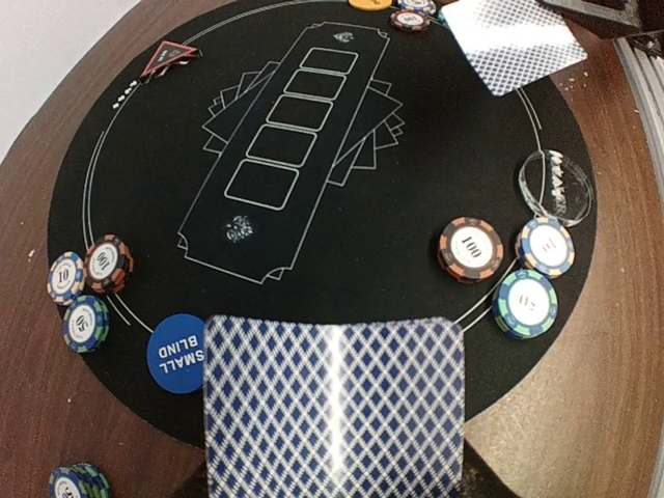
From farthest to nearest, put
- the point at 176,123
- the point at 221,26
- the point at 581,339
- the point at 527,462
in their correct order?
1. the point at 221,26
2. the point at 176,123
3. the point at 581,339
4. the point at 527,462

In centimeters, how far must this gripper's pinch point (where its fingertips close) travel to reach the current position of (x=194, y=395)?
12.7

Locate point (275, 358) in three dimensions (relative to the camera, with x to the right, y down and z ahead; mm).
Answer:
(-13, 19, 66)

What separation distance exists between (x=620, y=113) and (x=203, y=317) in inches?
16.26

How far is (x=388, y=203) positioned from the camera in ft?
0.72

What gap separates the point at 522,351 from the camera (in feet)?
0.60

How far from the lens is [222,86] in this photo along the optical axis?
275 millimetres

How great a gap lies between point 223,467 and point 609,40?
1.834 feet

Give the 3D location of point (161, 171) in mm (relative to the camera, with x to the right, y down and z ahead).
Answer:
(-141, -69, 243)

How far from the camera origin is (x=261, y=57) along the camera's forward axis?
0.942 ft

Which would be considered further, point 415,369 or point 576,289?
point 576,289

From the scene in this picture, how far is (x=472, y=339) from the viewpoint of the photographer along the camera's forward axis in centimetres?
18.7

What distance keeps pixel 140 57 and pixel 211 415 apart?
41.9cm

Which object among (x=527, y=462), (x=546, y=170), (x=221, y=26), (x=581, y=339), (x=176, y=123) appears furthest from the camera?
(x=221, y=26)

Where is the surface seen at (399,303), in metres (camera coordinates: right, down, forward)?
(0.034, 0.025, 0.197)

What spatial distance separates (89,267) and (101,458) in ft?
0.43

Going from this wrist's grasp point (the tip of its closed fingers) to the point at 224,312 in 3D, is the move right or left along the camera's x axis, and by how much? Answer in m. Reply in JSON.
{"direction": "left", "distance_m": 0.071}

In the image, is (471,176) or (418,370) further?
(471,176)

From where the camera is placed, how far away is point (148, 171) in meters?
0.24

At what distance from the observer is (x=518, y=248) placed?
20.0 cm

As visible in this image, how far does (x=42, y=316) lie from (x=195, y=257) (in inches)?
6.00

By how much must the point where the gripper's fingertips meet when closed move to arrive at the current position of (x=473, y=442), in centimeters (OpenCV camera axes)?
(7.3, 4.9, 7.4)

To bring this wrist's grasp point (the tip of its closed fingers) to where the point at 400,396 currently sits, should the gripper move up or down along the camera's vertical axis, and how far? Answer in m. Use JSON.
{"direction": "up", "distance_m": 0.025}

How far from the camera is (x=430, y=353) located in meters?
0.07

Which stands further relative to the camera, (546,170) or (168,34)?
(168,34)

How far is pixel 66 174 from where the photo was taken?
0.833 ft
